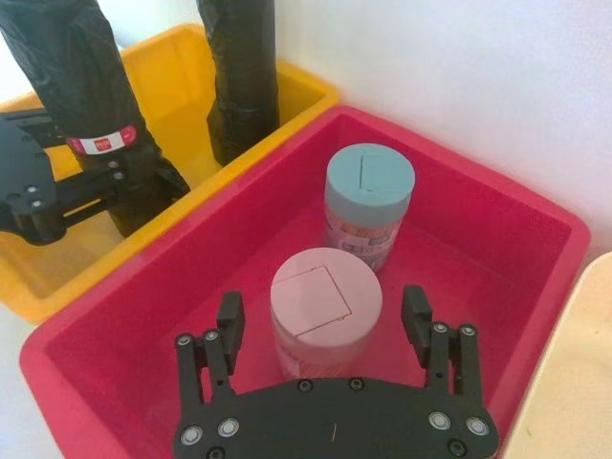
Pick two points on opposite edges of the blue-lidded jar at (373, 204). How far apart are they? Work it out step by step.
Actual span ≈ 4.7 cm
Edge pixels: (325, 184), (402, 217)
Span in pixels = √((402 - 325)² + (217 - 184)²) = 84 px
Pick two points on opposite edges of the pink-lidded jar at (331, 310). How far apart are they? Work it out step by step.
Actual span ≈ 4.7 cm
Edge pixels: (271, 315), (380, 307)
Span in pixels = √((380 - 271)² + (315 - 307)²) = 109 px
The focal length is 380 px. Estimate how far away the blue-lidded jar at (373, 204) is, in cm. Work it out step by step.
Distance = focal length × actual span / span in pixels = 380 × 4.7 / 84 = 21.3 cm
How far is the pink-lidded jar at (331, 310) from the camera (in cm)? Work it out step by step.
Distance = focal length × actual span / span in pixels = 380 × 4.7 / 109 = 16.4 cm
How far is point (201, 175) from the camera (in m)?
0.313
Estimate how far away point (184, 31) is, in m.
0.317
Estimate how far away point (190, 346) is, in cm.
14.2
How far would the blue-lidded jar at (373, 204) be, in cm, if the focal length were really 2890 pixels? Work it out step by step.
Distance = focal length × actual span / span in pixels = 2890 × 4.7 / 84 = 161.7 cm
